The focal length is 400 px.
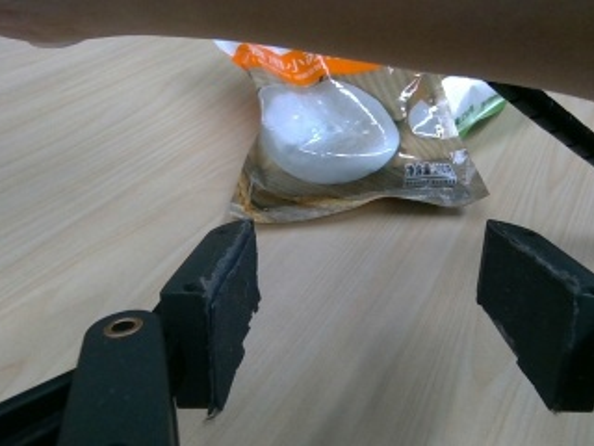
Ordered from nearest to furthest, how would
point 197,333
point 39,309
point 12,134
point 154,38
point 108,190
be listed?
point 197,333, point 39,309, point 108,190, point 12,134, point 154,38

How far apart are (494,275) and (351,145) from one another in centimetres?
15.1

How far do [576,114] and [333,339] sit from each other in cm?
29.6

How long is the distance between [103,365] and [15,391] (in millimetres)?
148

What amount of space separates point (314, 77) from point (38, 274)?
0.196 m

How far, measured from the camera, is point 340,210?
0.769ft

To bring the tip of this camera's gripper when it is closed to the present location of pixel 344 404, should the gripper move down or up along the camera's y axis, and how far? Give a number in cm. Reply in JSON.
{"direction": "down", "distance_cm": 6.7}

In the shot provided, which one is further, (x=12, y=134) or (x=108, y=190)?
(x=12, y=134)

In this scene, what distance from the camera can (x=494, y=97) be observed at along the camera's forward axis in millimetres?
282

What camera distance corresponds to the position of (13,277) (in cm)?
21.0

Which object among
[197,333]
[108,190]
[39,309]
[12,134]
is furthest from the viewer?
[12,134]

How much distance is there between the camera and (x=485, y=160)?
0.275m

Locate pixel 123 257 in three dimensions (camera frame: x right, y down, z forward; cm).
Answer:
(-8.9, 1.8, 21.8)

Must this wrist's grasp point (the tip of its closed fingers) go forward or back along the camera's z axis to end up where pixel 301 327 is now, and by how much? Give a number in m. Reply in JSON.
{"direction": "forward", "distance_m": 0.076}

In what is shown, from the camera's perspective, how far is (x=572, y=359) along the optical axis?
6.8 centimetres

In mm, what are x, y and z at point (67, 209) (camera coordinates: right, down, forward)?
(-131, -8, 243)

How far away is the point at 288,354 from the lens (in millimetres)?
179

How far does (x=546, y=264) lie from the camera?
0.074 m

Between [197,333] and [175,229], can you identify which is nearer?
[197,333]

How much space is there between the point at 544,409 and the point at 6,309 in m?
0.243

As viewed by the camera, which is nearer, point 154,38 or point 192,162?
point 192,162

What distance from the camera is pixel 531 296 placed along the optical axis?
7.7cm

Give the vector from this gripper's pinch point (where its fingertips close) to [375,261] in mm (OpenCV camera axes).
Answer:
(23, 13, 102)

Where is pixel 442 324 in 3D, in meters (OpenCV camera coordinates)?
(0.070, 0.049, 0.187)

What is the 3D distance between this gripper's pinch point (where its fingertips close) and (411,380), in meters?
0.088

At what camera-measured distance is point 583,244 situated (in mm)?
221

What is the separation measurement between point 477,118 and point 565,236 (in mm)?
103
